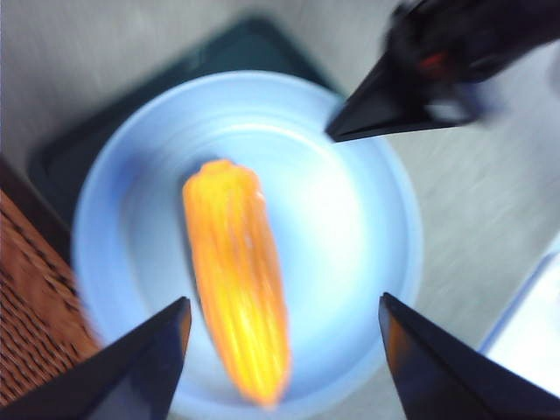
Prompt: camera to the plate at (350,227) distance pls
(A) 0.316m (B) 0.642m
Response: A

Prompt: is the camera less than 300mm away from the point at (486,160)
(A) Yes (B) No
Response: B

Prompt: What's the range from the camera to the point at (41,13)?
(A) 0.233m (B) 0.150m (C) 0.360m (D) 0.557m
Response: C

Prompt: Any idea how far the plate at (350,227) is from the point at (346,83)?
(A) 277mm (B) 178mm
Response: B

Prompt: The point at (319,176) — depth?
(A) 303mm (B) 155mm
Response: A

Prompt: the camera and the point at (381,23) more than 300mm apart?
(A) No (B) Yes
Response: B

